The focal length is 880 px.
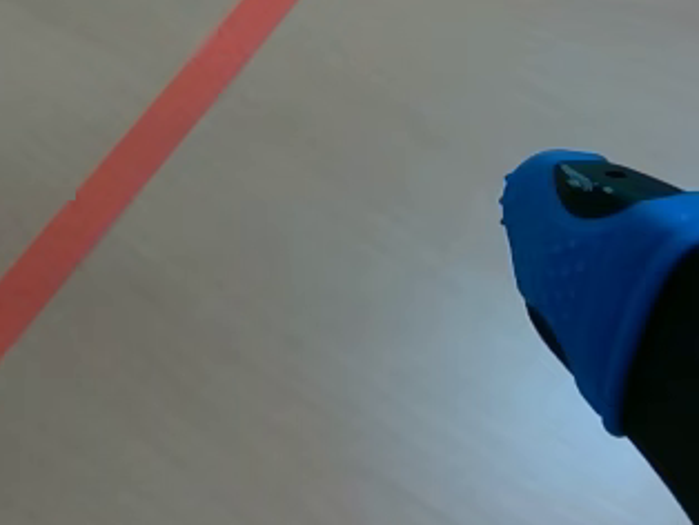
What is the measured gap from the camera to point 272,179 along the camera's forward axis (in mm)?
328

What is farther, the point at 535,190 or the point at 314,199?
the point at 314,199

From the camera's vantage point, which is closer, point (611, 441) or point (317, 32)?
point (611, 441)

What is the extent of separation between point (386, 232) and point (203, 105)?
3.49 inches

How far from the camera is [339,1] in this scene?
36.1 centimetres

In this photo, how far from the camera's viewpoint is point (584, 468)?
0.293 meters

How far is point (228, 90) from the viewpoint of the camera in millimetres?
342

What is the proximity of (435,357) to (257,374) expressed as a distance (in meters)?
0.060

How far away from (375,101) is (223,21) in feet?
0.242

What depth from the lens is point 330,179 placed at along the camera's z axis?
1.079 feet

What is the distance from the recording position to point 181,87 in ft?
1.122

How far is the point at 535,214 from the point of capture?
10.6 centimetres

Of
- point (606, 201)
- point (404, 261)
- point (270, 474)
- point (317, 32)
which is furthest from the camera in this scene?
point (317, 32)

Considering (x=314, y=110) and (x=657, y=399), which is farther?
(x=314, y=110)

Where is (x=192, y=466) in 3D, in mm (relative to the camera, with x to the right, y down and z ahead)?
(-52, 66, 288)

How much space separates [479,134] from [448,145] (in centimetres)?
1.3

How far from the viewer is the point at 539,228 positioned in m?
0.106

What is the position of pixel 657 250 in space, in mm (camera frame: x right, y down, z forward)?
(29, -1, 88)

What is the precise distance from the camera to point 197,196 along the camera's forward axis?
0.324 meters

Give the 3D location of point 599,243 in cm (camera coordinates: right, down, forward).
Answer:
(2.6, -0.2, 9.6)

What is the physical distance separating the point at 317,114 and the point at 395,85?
0.110 ft

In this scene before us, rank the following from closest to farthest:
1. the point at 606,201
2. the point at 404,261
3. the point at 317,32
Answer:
the point at 606,201 → the point at 404,261 → the point at 317,32

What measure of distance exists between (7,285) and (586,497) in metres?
0.207
